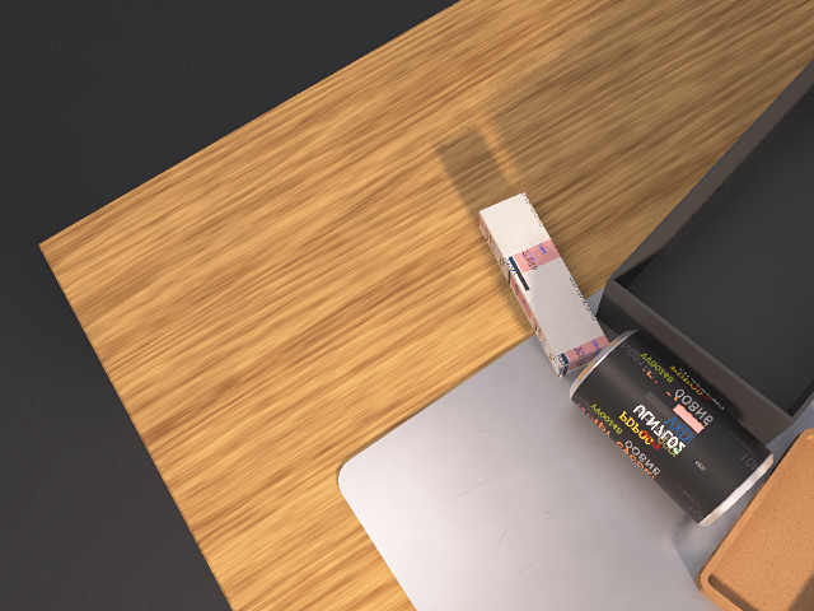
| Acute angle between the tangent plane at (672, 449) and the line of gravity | 55° |
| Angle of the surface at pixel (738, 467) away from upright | 89° |
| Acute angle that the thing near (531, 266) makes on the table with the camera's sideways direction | 66° |
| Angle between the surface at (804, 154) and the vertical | 90° |
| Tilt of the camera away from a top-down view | 22° |
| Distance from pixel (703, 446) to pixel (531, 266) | 17.6 cm |
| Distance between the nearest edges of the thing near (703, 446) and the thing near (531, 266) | 0.4 cm |
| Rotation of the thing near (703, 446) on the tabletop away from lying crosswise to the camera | 49° |
